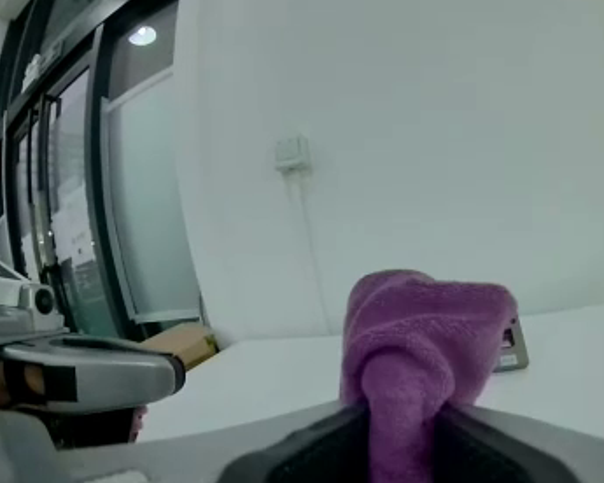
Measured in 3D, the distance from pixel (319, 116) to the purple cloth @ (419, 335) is 29 inches.
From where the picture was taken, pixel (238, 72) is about 31 inches away.
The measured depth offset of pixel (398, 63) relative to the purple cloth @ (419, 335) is 21 inches.
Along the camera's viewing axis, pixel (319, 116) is 28 inches out.
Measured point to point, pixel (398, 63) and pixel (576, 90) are 21 inches apart.
